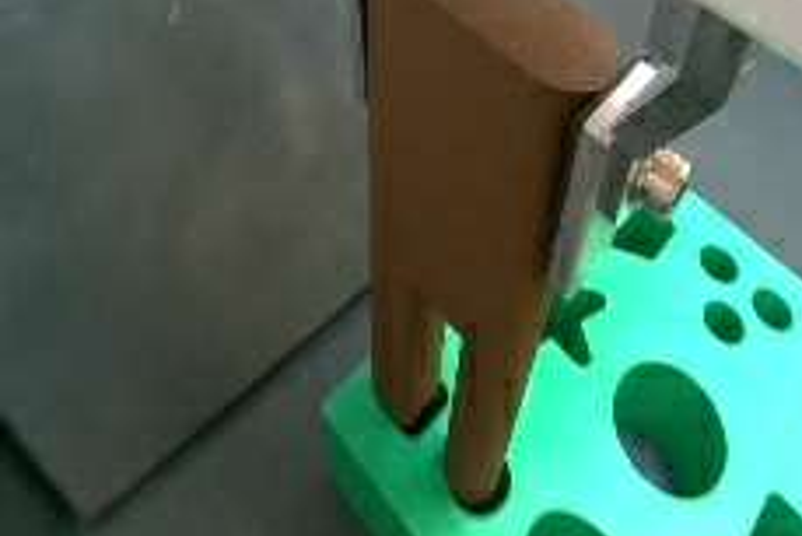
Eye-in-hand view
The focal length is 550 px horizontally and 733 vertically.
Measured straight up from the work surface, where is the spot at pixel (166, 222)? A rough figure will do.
approximately 7 centimetres

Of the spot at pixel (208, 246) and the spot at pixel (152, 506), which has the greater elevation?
the spot at pixel (208, 246)

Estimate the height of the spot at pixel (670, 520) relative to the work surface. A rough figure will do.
approximately 5 centimetres

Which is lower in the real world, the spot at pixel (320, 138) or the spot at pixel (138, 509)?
the spot at pixel (138, 509)

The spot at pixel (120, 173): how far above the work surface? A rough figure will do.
approximately 9 centimetres

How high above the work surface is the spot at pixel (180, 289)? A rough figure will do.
approximately 5 centimetres

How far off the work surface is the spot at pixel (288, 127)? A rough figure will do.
approximately 7 centimetres

